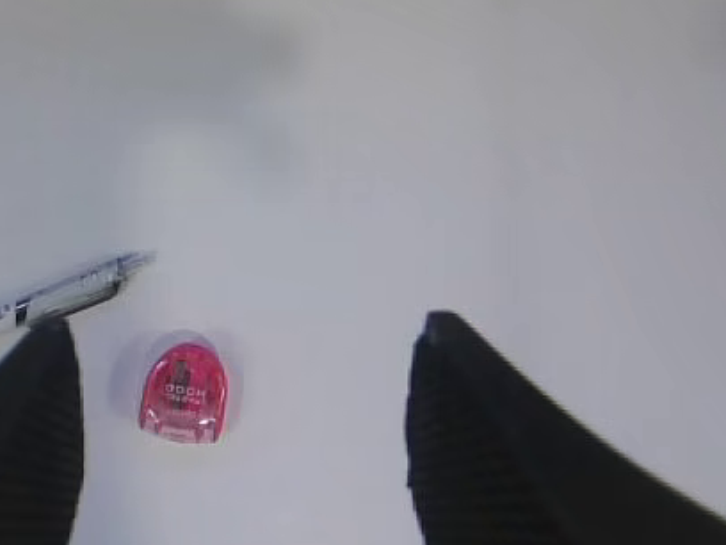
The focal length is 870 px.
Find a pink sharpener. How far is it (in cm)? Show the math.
Location: (185, 389)
Edges: (179, 442), (192, 340)
Size in the image = sqrt((192 - 179)^2 + (442 - 340)^2) = 103 px
Real size ≈ 4.3 cm
Depth = focal length * real size / size in the image = 870 * 4.3 / 103 = 36.3 cm
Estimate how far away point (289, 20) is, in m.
0.419
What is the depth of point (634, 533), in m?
0.069
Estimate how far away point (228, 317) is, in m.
0.399
